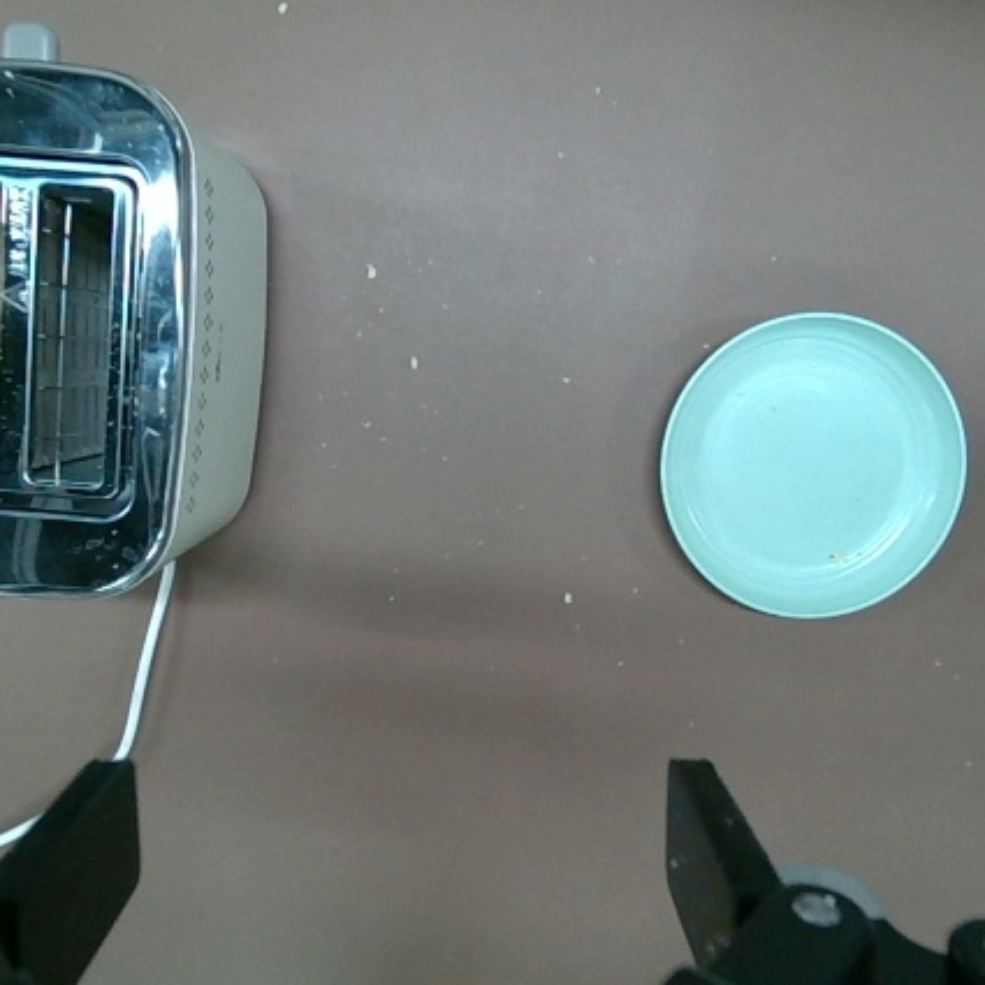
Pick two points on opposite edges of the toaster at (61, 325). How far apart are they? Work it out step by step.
Real span ≈ 24.3 cm
Edges: (56, 595), (67, 67)
Span in the image = √((67 − 56)² + (595 − 67)²) = 528 px
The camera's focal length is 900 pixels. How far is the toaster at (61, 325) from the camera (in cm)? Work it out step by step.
Distance = focal length × real span / span in the image = 900 × 24.3 / 528 = 41.4 cm
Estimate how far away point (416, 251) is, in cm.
59.0
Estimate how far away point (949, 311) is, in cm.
59.2
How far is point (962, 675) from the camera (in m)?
0.611
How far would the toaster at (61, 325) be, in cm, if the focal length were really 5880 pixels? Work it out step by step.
Distance = focal length × real span / span in the image = 5880 × 24.3 / 528 = 270.6 cm
